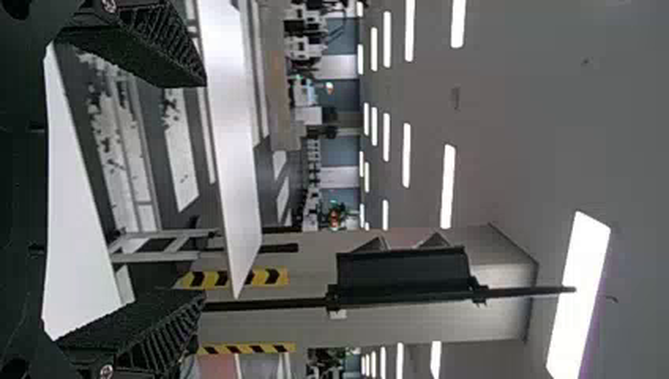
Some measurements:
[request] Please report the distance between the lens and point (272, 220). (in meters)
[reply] 6.31 m or so.
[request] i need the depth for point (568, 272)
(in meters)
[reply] Point (568, 272) sits about 2.23 m away.
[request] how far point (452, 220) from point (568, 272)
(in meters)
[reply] That's roughly 2.16 m.
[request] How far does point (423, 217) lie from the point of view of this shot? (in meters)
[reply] That's 5.63 m.
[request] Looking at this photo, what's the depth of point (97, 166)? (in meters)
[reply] The camera is 1.66 m from point (97, 166).
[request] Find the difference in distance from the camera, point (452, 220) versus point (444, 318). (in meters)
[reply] That's about 1.66 m.
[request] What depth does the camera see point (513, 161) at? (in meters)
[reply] Approximately 2.91 m.
